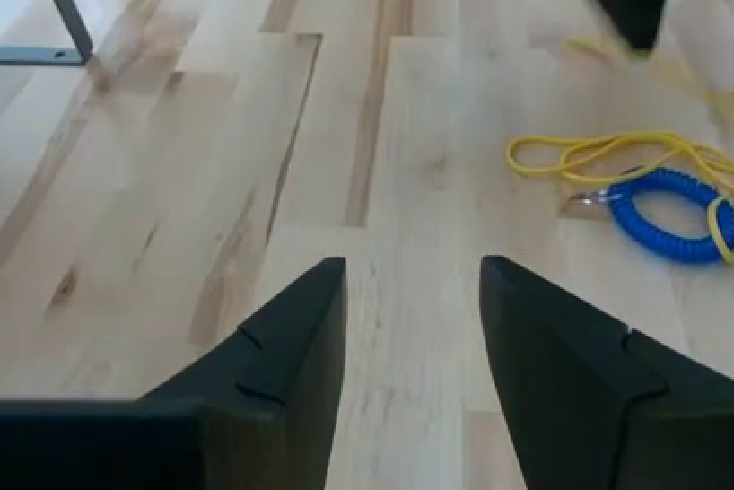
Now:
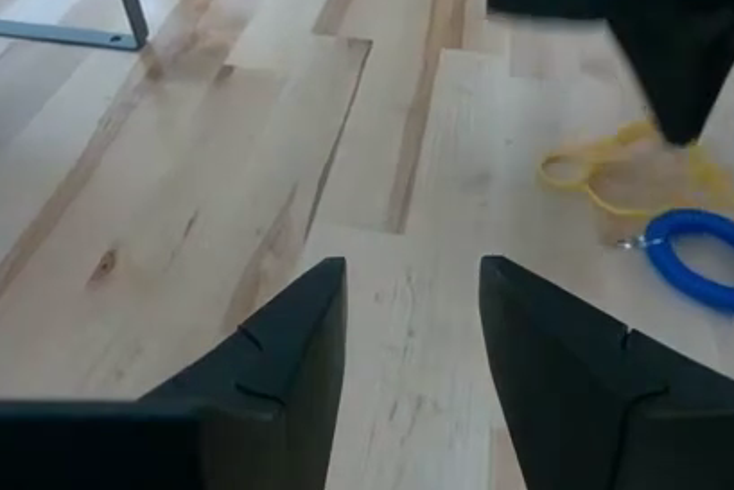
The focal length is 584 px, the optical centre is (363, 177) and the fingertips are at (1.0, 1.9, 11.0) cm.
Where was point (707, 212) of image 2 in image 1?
[669, 170]
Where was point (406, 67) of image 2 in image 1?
[357, 59]
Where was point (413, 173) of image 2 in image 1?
[371, 165]
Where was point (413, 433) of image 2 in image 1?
[386, 425]
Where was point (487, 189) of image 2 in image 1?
[445, 174]
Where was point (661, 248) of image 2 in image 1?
[621, 202]
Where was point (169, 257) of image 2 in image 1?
[130, 272]
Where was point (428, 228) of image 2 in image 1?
[389, 219]
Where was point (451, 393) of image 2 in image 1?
[421, 383]
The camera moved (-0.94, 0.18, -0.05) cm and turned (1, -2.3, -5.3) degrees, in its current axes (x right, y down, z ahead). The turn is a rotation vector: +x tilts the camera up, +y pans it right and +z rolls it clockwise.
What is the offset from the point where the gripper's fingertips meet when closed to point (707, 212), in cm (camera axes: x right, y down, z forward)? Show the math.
In image 1: (669, 170)
Lens distortion: small, but there's too little parallax to triangulate reliably
Depth ~ 26.8 cm
Right of the camera ~ 16.0 cm
Down from the camera ~ 1.6 cm
Offset = (right, down, depth) - fingertips = (16.0, 1.6, 26.8) - (1.0, 1.9, 11.0) = (15.0, -0.3, 15.8) cm
Between the fingers? no
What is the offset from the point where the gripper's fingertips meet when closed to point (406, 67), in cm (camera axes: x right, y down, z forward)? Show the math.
In image 1: (357, 59)
Lens distortion: small
Corrected for the turn = (357, 59) rotated by (-1, 2.3, 5.3) degrees = (391, 71)
Parallax in x = 391 - 406 = -15 px
Pixels from centre = 391 - 363 = 28 px
Depth = (focal length * move right - pixels from centre * move ahead) / parallax = (584 * (-0.94) - 28 * (-0.05)) / (-15) = (-548.96 - (-1.4)) / (-15) = -547.56 / (-15) = 36.5 cm
Right of the camera = (x - centre x) * depth / focal length = (406 - 363) * 36.5 / 584 = 2.7 cm
Down from the camera = (y - centre y) * depth / focal length = (67 - 177) * 36.5 / 584 = -6.9 cm
Offset = (right, down, depth) - fingertips = (2.7, -6.9, 36.5) - (1.0, 1.9, 11.0) = (1.7, -8.8, 25.5) cm
Between the fingers? no
